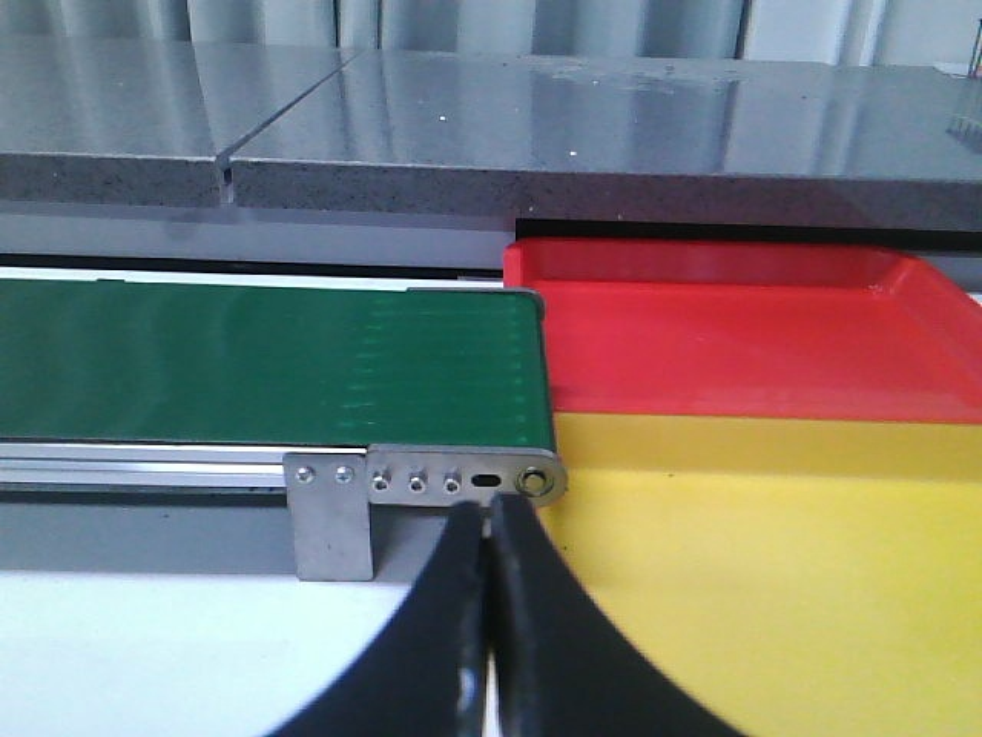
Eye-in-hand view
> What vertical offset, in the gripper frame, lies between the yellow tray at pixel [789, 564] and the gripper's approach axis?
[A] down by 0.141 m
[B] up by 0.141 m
[A] down by 0.141 m
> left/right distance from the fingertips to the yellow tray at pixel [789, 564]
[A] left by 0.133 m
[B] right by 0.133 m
[B] right by 0.133 m
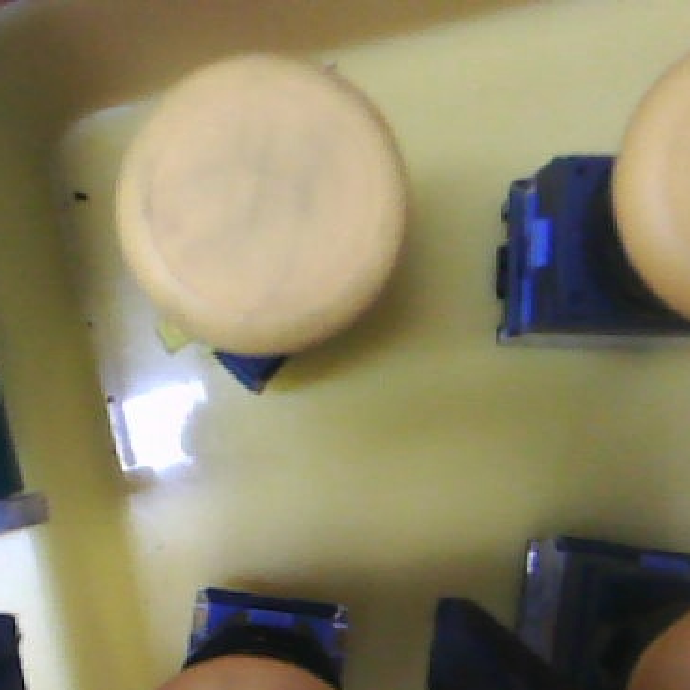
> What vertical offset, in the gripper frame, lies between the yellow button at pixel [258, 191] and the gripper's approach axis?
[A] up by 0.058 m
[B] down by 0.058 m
[A] up by 0.058 m
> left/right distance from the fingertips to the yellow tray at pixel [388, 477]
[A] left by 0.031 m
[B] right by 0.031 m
[B] right by 0.031 m
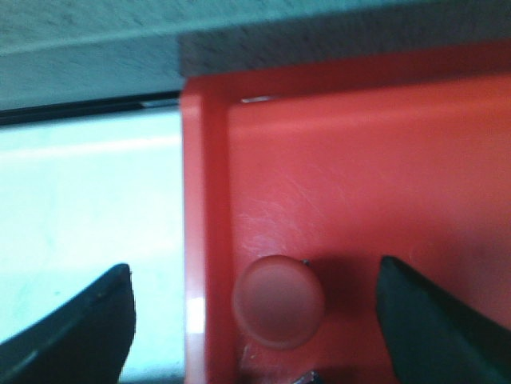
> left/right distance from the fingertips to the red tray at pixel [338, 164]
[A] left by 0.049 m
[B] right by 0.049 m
[B] right by 0.049 m
